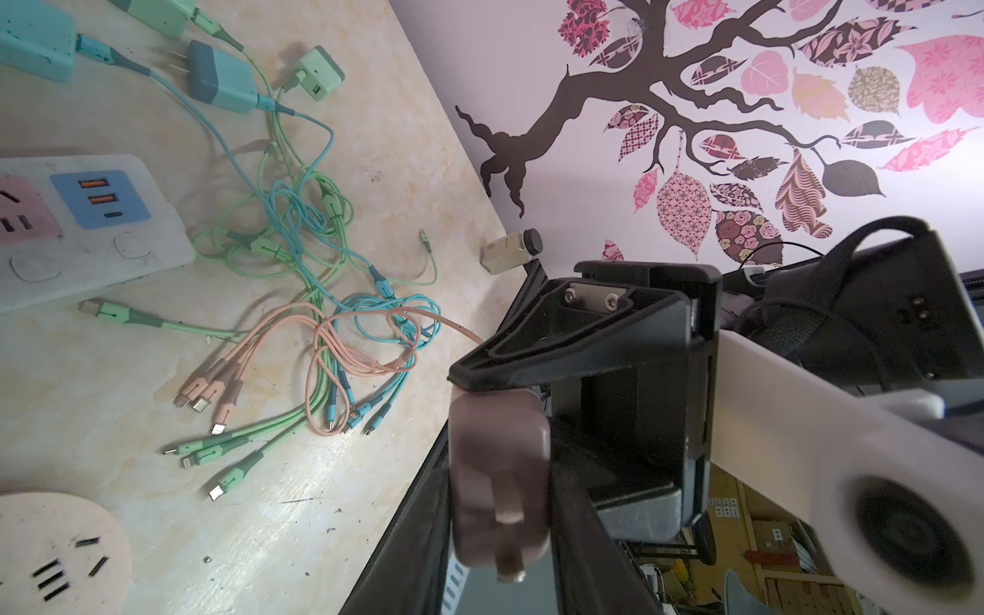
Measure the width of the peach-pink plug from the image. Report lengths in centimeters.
2.5 cm
